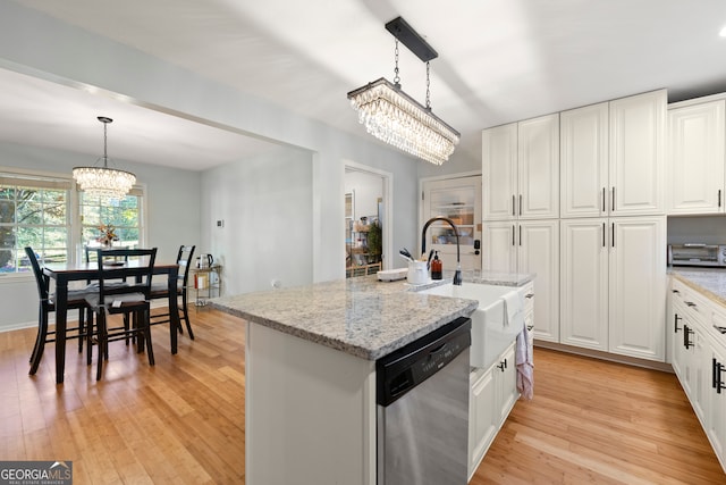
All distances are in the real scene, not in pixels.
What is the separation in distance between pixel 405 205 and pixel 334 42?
2866 millimetres

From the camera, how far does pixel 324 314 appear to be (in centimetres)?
116

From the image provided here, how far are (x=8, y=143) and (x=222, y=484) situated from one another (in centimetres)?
509

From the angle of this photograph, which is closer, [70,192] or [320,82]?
[320,82]

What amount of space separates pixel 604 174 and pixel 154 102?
3684mm

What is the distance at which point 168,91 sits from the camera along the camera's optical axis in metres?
2.17

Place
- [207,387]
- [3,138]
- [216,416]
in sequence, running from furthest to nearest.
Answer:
[3,138]
[207,387]
[216,416]

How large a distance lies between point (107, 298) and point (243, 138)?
2.26 metres

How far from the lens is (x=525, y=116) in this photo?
312 cm

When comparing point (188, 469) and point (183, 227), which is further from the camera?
point (183, 227)

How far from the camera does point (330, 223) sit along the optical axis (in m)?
3.38

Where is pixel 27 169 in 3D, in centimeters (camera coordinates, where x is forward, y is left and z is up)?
(403, 436, 94)

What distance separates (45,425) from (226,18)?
8.69 ft

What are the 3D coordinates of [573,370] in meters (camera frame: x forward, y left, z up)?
(2.67, -1.81, -1.11)

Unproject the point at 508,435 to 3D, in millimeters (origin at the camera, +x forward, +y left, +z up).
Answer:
(1814, -854, -1129)

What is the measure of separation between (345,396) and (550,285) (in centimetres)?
293

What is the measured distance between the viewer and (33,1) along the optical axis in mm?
1612

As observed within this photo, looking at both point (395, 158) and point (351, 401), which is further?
point (395, 158)

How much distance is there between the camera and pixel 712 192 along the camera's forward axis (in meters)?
2.44

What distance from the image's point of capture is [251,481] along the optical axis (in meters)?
1.22

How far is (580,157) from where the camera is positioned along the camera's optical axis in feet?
9.59

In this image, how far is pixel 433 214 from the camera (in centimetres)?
469

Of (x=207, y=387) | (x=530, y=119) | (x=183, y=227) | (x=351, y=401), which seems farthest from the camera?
(x=183, y=227)
